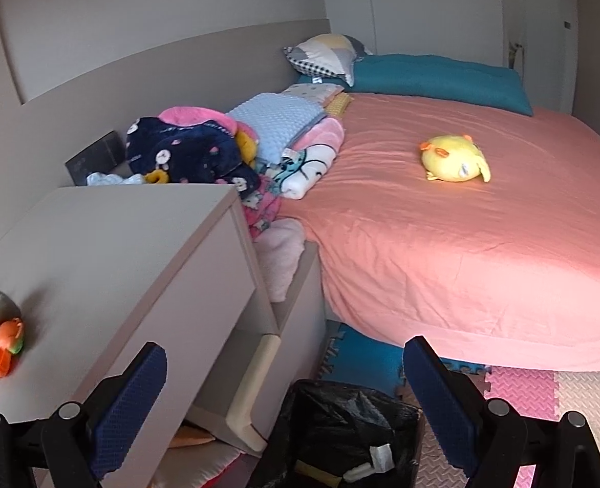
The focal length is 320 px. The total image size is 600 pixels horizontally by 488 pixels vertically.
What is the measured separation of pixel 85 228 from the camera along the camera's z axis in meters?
0.371

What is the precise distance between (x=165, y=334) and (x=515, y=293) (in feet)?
2.464

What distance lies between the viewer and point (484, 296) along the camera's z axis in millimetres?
671

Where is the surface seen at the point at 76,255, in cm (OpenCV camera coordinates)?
(-27.9, 1.1, 32.2)

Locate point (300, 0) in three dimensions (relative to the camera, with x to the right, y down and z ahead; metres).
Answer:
(0.027, -1.641, 1.661)

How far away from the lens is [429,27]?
204.0 centimetres

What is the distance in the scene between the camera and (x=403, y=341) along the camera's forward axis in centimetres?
85.7

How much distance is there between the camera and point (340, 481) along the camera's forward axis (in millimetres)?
636

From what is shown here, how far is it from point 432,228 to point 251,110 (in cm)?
66.3

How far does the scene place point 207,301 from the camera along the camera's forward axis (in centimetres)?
35.6

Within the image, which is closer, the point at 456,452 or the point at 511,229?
the point at 456,452

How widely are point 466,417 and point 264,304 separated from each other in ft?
1.549

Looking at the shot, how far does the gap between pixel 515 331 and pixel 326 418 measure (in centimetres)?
55.8

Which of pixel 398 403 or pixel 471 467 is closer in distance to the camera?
pixel 471 467

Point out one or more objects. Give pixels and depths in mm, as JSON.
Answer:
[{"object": "pink sheet", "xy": [488, 240], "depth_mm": 645}, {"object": "yellow plush", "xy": [457, 158], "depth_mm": 783}]

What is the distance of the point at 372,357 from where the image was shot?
95.7cm

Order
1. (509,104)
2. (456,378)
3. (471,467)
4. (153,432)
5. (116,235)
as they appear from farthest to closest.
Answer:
(509,104), (116,235), (153,432), (456,378), (471,467)

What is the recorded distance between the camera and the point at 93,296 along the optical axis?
262 mm
